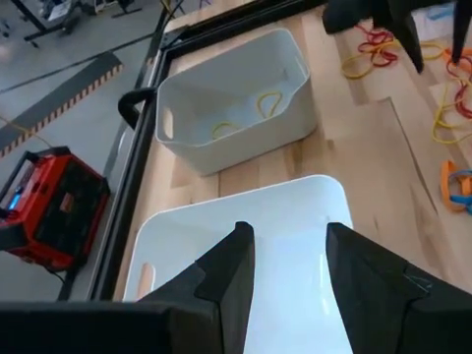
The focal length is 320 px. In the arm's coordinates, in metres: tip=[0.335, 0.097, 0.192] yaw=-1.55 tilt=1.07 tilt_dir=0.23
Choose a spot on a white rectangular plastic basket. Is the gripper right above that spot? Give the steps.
White rectangular plastic basket: pixel (288, 212)
Where the gripper would land: (364, 349)
Offset right in the image ≈ -0.044 m
Offset up in the image ≈ 0.112 m
Image right, in the arm's axes = (cos(yaw), sin(yaw)) = (cos(-1.55), sin(-1.55)) = (0.021, -1.000)
Image up, in the arm's axes = (-sin(yaw), cos(yaw)) = (1.000, 0.021)
Move = offset right · image right + offset up · image up = -0.044 · (0.021, -1.000) + 0.112 · (1.000, 0.021) = (0.111, 0.046) m
Goal = tip + move = (0.335, 0.097) + (0.111, 0.046) = (0.446, 0.143) m
Length of the move = √(0.111² + 0.046²) = 0.120 m
Lined up (within 0.02 m)? 0.120 ≥ 0.02, so no
